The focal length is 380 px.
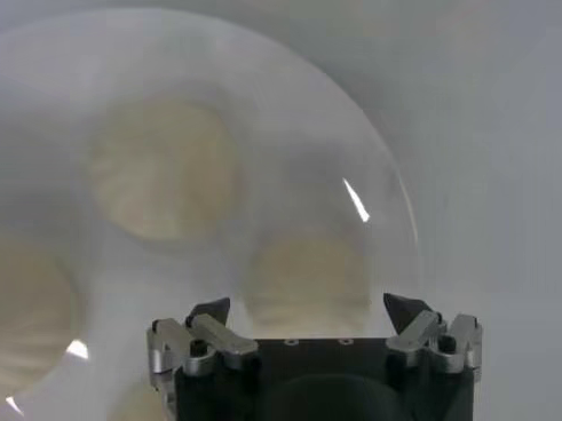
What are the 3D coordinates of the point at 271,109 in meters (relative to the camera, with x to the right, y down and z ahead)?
(-0.005, -0.062, 0.234)

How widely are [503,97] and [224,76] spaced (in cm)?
22.3

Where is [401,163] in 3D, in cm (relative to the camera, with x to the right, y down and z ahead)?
(8.7, -3.4, 27.1)

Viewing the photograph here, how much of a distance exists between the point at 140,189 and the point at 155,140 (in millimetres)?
30

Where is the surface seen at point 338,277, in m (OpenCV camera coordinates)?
(0.038, 0.044, 0.250)

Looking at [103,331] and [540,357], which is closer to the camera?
[103,331]

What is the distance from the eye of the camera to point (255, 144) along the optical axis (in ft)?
0.776

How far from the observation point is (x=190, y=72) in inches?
8.72

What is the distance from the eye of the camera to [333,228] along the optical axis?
248mm

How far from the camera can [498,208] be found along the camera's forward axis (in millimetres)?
297

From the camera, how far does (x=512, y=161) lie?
0.984 feet

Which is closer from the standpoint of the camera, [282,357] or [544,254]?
[282,357]

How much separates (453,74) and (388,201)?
0.119 metres

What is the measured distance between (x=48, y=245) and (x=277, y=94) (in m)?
0.155

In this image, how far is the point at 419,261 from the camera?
10.33 inches

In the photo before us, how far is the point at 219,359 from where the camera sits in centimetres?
15.1

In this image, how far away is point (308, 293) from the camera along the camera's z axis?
0.807 ft

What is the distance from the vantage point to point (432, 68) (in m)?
0.279

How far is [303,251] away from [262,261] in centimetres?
2.8

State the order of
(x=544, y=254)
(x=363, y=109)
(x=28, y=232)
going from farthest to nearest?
(x=544, y=254), (x=363, y=109), (x=28, y=232)

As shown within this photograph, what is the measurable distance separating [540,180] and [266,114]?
0.789 ft

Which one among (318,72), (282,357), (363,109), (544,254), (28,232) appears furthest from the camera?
(544,254)

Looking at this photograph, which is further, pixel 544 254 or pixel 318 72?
pixel 544 254
